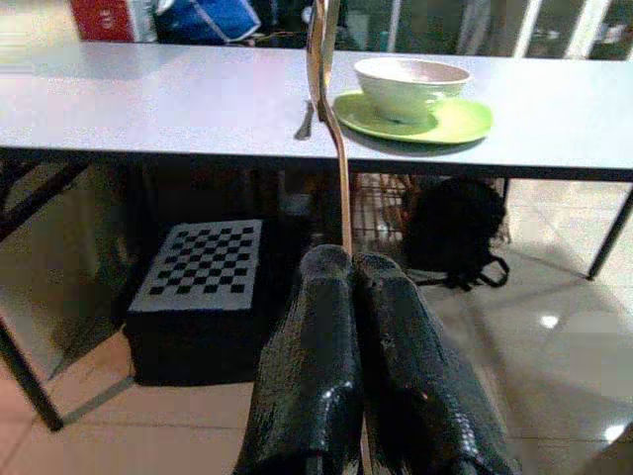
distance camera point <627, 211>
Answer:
About 42.7 in from the camera.
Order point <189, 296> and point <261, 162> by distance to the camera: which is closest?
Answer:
Point <261, 162>, it seems.
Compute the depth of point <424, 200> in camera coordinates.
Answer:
46.3 in from the camera.
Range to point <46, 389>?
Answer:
Looks like 37.0 in.
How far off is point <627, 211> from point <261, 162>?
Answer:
Somewhere around 44.0 in.
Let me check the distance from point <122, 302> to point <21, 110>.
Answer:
Best guess: 18.7 in.
